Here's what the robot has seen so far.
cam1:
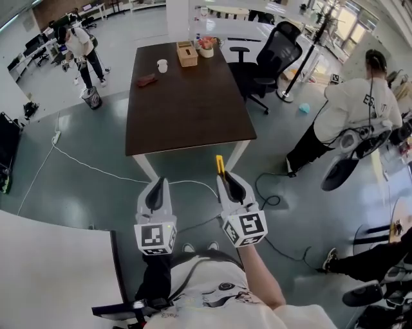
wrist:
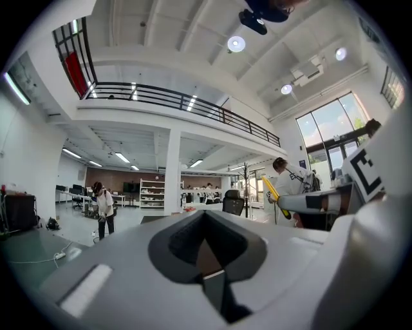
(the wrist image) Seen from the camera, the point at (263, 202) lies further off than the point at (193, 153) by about 0.86 metres.
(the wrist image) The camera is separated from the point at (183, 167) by 1.80 metres.
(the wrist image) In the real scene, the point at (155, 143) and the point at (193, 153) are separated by 1.52 metres, point to point.
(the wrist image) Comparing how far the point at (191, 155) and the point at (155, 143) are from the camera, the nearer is the point at (155, 143).
